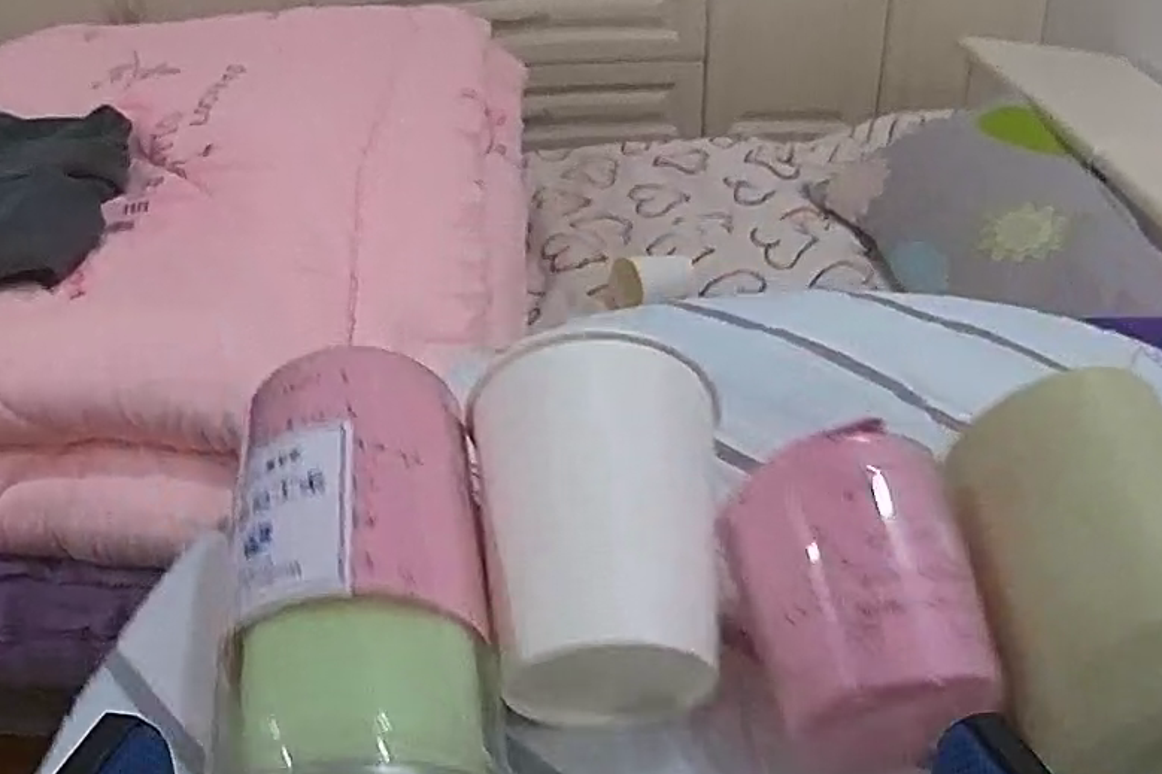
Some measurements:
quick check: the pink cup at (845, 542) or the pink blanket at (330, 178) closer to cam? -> the pink cup
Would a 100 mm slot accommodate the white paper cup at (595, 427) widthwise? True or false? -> true
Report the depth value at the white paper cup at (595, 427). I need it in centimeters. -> 22.9 cm
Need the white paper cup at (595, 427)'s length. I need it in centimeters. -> 10.2 cm
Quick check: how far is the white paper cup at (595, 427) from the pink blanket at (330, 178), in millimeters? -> 728 mm
